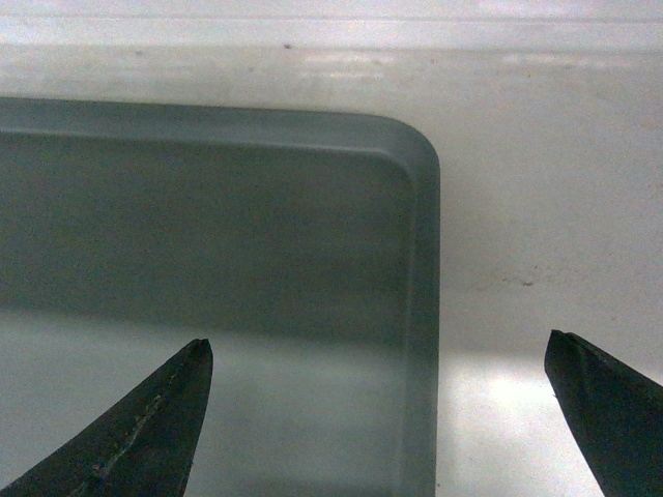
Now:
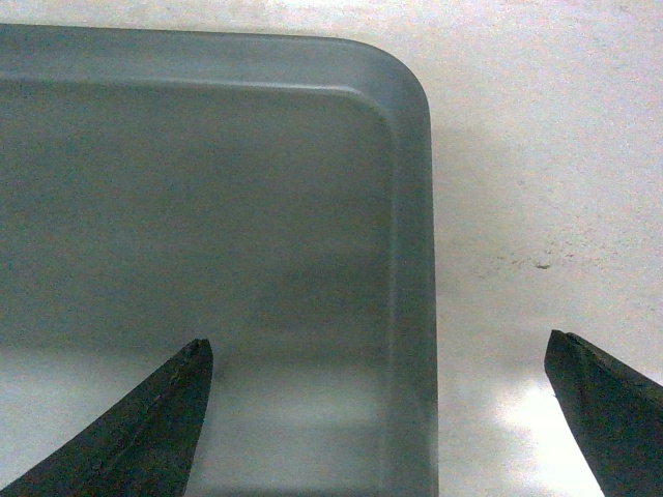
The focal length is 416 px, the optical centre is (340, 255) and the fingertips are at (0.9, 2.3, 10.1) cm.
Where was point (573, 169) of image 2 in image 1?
[554, 212]
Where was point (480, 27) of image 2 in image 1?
[485, 109]
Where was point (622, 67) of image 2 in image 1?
[598, 138]
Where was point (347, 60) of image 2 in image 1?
[380, 131]
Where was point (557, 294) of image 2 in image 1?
[540, 306]
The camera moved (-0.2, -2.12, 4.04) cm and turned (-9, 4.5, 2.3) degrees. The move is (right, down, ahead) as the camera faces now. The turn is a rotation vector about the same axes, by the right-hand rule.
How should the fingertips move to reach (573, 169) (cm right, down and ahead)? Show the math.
In image 1: (554, 212)
Lens distortion: small
Corrected for the turn = (554, 212) rotated by (9, -4.5, -2.3) degrees = (517, 139)
Disparity in x = 517 - 573 = -56 px
Pixels from centre = 517 - 340 = 177 px
Depth = (focal length * move right - pixels from centre * move ahead) / disparity = (416 * (-0.2) - 177 * 4.04) / (-56) = (-83.2 - 715.08) / (-56) = -798.28 / (-56) = 14.3 cm
Right of the camera = (x - centre x) * depth / focal length = (573 - 340) * 14.3 / 416 = 8.0 cm
Down from the camera = (y - centre y) * depth / focal length = (169 - 255) * 14.3 / 416 = -3.0 cm
From the fingertips = (right, down, depth) - fingertips = (8.0, -3.0, 14.3) - (0.9, 2.3, 10.1) = (7.1, -5.3, 4.2) cm
Between the fingers? no
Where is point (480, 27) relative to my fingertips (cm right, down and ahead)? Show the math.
In image 1: (485, 109)
Lens distortion: small
Corrected for the turn = (485, 109) rotated by (9, -4.5, -2.3) degrees = (451, 30)
Disparity in x = 451 - 480 = -29 px
Pixels from centre = 451 - 340 = 111 px
Depth = (focal length * move right - pixels from centre * move ahead) / disparity = (416 * (-0.2) - 111 * 4.04) / (-29) = (-83.2 - 448.44) / (-29) = -531.64 / (-29) = 18.3 cm
Right of the camera ~ 6.2 cm
Down from the camera ~ -10.2 cm
From the fingertips = (right, down, depth) - fingertips = (6.2, -10.2, 18.3) - (0.9, 2.3, 10.1) = (5.3, -12.5, 8.2) cm
Between the fingers? no
